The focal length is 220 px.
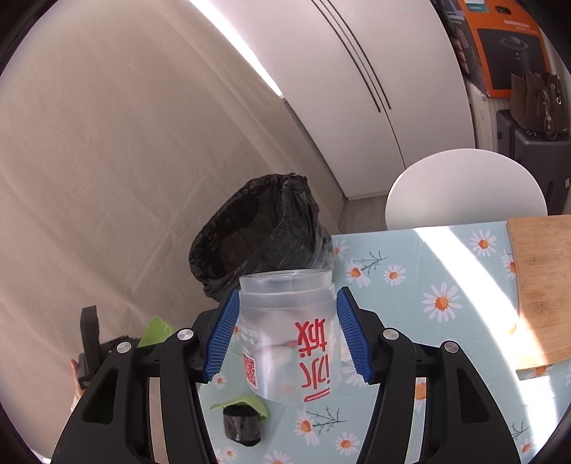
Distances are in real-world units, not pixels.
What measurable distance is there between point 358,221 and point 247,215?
1.117 meters

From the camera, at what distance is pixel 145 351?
69 millimetres

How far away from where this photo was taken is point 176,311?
594mm

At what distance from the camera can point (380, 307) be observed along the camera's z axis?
322 mm

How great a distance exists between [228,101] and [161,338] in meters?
0.900

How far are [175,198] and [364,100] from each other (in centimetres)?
102.2

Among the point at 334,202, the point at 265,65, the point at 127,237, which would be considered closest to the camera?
the point at 127,237

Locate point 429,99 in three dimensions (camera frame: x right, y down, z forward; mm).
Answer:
(728, -698, 765)

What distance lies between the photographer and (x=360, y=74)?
0.822 meters

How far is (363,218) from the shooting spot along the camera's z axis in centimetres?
142.6

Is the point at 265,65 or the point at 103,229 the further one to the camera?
the point at 265,65

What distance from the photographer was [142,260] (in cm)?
53.0

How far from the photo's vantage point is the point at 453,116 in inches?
30.02

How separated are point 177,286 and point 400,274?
23.60 inches

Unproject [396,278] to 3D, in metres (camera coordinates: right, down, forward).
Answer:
(0.189, 0.070, 0.334)

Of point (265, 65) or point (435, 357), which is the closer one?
point (435, 357)

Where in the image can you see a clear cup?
(285, 332)

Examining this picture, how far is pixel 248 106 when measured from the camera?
2.888ft
